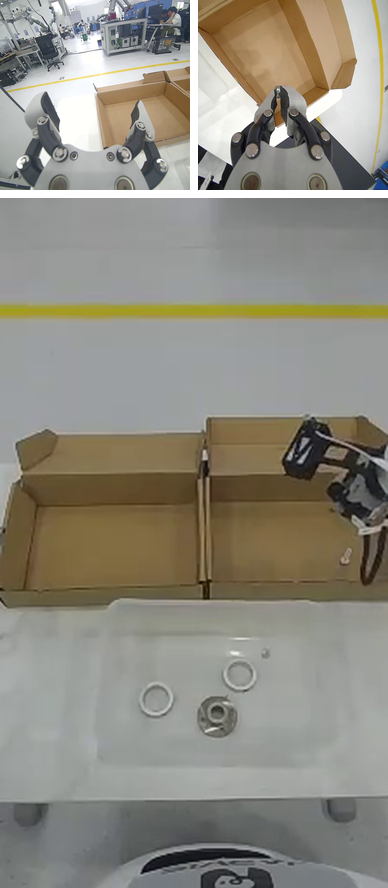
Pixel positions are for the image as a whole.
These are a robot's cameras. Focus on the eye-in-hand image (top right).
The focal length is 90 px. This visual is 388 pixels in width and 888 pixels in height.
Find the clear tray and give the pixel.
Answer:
(202, 85)

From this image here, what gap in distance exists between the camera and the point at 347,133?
1925mm

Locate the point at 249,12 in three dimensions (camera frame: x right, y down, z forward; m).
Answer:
(-0.115, -0.217, 0.200)

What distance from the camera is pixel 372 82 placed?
158.8 cm

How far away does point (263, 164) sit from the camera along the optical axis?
2.01 inches

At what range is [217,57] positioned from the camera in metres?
0.160

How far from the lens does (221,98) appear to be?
0.808ft

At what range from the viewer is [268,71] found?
0.269 meters

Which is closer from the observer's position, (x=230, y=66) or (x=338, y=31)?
(x=230, y=66)

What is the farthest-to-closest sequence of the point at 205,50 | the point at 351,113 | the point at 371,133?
the point at 371,133 > the point at 351,113 > the point at 205,50

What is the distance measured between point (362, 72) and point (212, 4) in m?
1.816

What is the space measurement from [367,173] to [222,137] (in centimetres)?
93.5

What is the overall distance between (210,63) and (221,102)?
12.0cm

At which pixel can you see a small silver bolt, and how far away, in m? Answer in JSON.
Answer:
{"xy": [277, 91], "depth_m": 0.125}

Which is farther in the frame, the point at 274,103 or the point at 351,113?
the point at 351,113

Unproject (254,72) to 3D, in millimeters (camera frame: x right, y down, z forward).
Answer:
(-122, -68, 254)

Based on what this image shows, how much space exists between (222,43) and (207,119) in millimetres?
241

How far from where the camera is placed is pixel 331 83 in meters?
0.303

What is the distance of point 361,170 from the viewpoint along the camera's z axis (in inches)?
24.52
